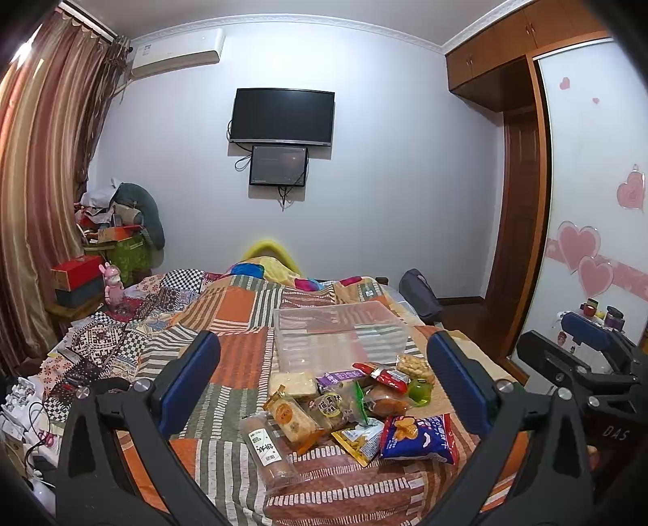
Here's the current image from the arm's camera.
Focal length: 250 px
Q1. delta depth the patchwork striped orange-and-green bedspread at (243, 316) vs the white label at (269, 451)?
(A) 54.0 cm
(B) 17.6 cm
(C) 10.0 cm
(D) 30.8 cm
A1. (A)

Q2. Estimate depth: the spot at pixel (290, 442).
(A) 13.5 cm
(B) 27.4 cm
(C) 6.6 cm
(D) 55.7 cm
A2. (B)

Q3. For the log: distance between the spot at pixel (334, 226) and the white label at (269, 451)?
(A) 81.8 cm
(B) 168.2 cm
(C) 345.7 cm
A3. (B)

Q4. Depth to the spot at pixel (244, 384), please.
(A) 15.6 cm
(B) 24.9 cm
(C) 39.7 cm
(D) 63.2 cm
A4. (C)

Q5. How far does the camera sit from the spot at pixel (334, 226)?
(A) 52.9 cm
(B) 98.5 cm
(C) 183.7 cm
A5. (C)

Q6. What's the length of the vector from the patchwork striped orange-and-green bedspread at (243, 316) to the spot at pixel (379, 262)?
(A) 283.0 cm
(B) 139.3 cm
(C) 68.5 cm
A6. (B)

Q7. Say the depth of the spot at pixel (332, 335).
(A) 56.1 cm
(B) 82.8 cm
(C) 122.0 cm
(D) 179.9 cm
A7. (A)

